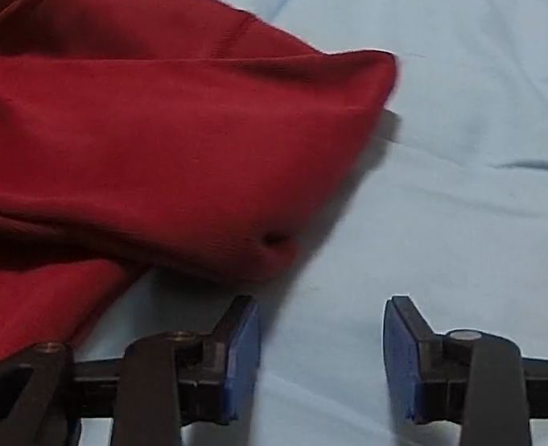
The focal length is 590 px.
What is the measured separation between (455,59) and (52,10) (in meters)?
0.227

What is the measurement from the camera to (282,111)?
0.221 metres

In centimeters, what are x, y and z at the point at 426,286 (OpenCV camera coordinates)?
(4.9, 2.1, 18.8)

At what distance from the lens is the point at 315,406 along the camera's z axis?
5.95 inches

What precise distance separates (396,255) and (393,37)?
195 millimetres

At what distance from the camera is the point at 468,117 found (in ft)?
0.911

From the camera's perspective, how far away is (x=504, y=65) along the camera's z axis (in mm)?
326

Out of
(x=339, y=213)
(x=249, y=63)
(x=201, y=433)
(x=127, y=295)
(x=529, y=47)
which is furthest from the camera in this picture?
(x=529, y=47)

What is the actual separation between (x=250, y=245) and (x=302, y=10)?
252mm

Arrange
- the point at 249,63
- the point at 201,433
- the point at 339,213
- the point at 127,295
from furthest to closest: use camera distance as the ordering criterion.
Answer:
the point at 249,63
the point at 339,213
the point at 127,295
the point at 201,433

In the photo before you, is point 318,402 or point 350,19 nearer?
point 318,402

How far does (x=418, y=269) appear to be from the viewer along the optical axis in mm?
194

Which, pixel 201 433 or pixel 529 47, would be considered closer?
pixel 201 433

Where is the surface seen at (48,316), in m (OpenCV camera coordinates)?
(-0.060, 0.025, 0.149)

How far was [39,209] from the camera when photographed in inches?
6.51

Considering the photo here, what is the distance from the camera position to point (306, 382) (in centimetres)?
15.7

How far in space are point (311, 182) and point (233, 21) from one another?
0.134 metres

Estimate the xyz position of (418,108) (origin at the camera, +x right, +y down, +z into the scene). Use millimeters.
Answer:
(70, -55, 281)

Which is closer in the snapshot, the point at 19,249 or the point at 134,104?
the point at 19,249

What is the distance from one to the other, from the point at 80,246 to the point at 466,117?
19.5cm

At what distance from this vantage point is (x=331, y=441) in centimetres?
14.3

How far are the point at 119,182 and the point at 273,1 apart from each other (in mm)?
244

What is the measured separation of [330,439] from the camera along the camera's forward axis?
0.472 feet
